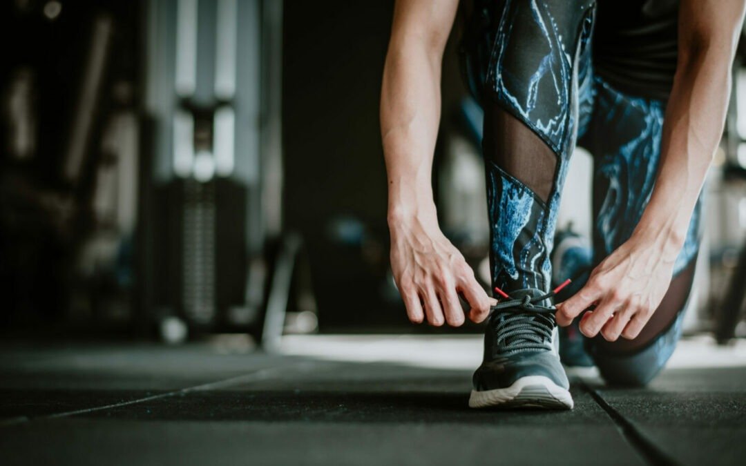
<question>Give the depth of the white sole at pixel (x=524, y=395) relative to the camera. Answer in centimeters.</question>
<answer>The camera is 106.4 centimeters from the white sole at pixel (x=524, y=395).</answer>
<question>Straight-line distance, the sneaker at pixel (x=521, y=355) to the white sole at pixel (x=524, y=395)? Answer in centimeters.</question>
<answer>It comes to 4.8 centimeters.</answer>
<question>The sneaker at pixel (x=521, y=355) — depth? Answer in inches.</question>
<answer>Roughly 43.1 inches from the viewpoint.</answer>
